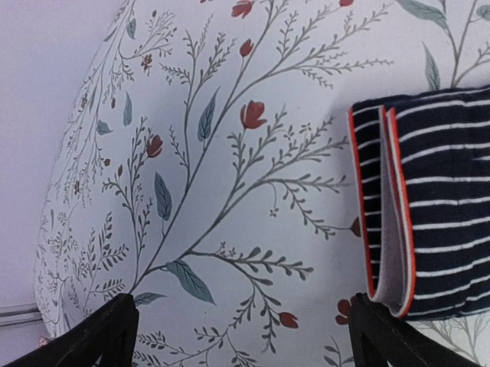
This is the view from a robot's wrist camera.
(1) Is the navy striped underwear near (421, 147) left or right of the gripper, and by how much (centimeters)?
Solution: 5.3 cm to the right.
